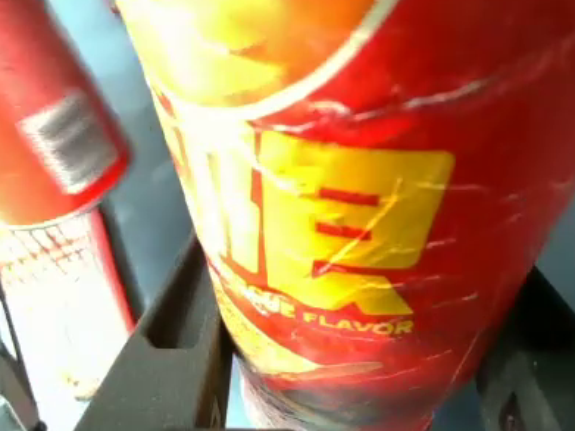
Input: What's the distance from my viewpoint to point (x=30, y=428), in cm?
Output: 35.9 cm
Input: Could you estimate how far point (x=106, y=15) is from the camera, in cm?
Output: 44.8 cm
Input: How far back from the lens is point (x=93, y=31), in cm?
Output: 43.8 cm
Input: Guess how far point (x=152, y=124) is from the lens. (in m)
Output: 0.351 m
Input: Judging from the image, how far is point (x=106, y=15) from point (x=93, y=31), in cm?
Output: 2.3 cm
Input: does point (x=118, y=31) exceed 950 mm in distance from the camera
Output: no
